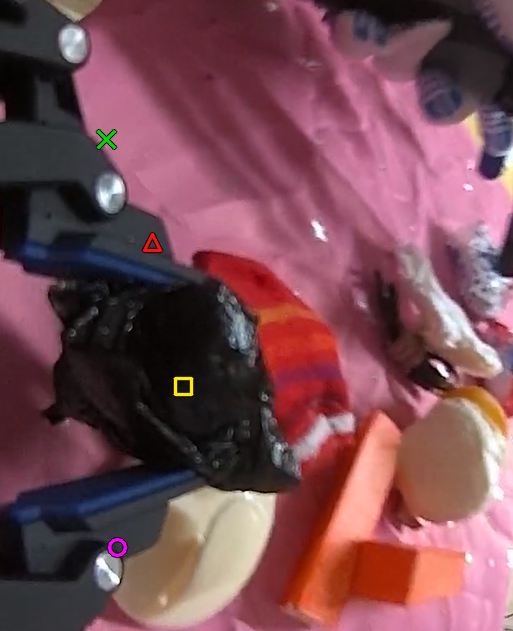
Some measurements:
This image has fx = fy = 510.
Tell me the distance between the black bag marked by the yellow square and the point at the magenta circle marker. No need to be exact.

4 cm

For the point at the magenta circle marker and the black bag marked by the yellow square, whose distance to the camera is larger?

the black bag marked by the yellow square

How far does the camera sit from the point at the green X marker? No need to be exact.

17 cm

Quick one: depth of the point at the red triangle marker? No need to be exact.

10 cm

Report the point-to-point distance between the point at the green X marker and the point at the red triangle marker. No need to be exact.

9 cm

